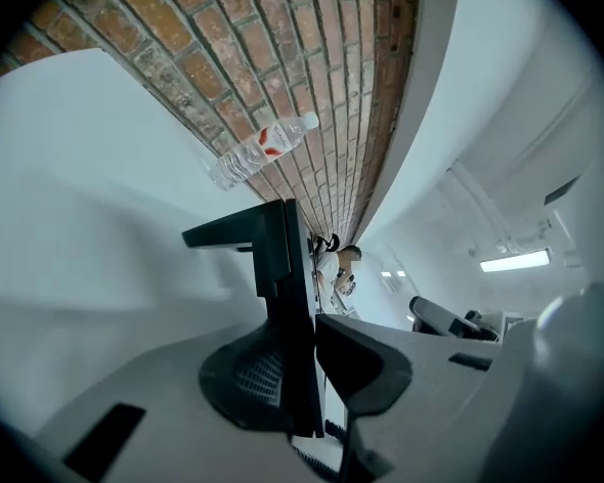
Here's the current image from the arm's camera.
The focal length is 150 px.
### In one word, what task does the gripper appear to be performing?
Grasping

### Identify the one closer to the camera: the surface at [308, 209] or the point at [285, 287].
the point at [285, 287]

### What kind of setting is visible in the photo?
The setting is an indoor space with white surfaces and an area of exposed brick.

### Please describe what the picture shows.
A wide-angle view shows a black gripper at a dark, angular object, with a clear plastic bottle nearby and a person in the background.

